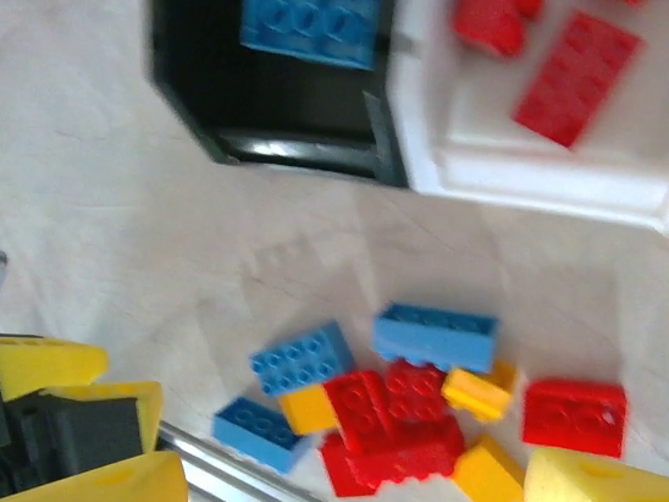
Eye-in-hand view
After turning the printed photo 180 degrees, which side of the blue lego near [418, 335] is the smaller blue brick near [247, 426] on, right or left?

right

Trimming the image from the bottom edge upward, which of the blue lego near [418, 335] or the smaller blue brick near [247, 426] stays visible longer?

the blue lego

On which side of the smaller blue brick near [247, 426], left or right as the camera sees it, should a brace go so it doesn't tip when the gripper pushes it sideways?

left

